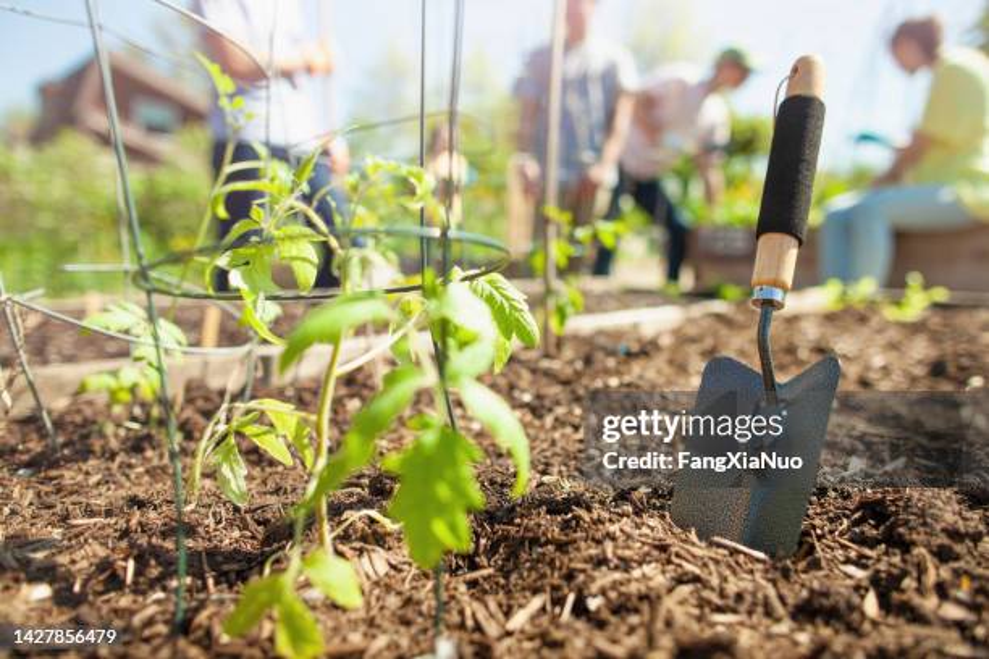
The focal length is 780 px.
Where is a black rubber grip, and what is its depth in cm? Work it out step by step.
Position in the image: (792, 167)
Endpoints: (781, 231), (805, 96)
Size in the image = √((805 − 781)² + (231 − 96)²) = 137 px
Actual size ≈ 7.5 cm
Distance = focal length × actual size ÷ size in the image = 780 × 7.5 ÷ 137 = 42.7 cm
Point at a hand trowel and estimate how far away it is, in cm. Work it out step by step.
Position in the image: (744, 401)
Endpoints: (739, 541), (812, 57)
Size in the image = √((812 − 739)² + (541 − 57)²) = 489 px
Actual size ≈ 26.7 cm
Distance = focal length × actual size ÷ size in the image = 780 × 26.7 ÷ 489 = 42.6 cm
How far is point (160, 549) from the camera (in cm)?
40.8
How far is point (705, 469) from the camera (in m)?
0.434
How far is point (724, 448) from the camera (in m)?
0.435
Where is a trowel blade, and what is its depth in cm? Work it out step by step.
Position in the image: (747, 485)
Endpoints: (724, 537), (823, 359)
Size in the image = √((823 − 724)² + (537 − 359)²) = 204 px
Actual size ≈ 11.0 cm
Distance = focal length × actual size ÷ size in the image = 780 × 11.0 ÷ 204 = 42.1 cm
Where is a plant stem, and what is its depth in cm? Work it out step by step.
Position in the image: (325, 436)
Endpoints: (320, 543), (341, 335)
Size in the image = √((341 − 320)² + (543 − 335)²) = 209 px
Actual size ≈ 9.5 cm
Distance = focal length × actual size ÷ size in the image = 780 × 9.5 ÷ 209 = 35.5 cm
